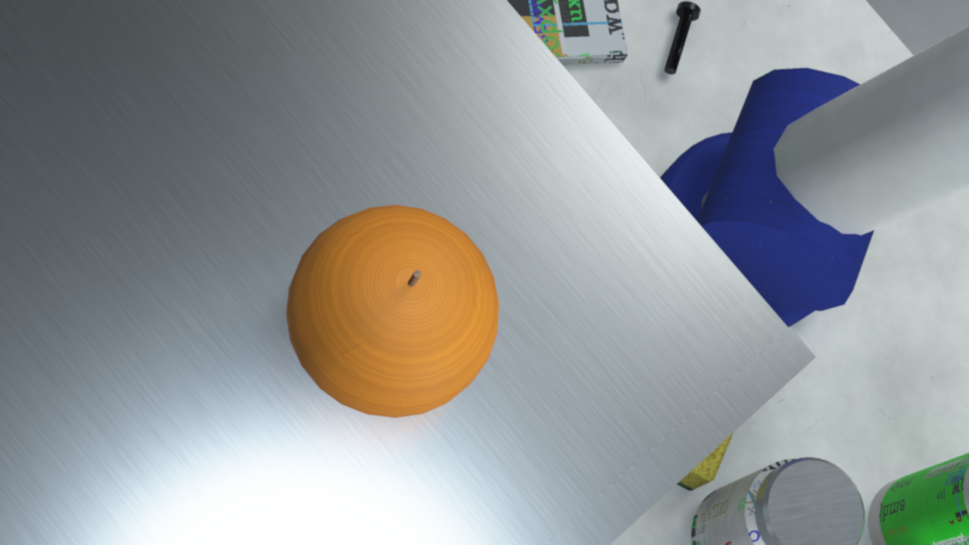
> camera to the surface at (565,457) distance pls
Round it. Reply in plain English.
The depth is 56 cm.
> Could you check which is nearer to the camera, the surface at (42,164) or the surface at (693,213)? Reply in plain English.
That would be the surface at (42,164).
> The bolt @ (682,31) — depth? Round it. Reply in plain English.
Close to 100 cm.
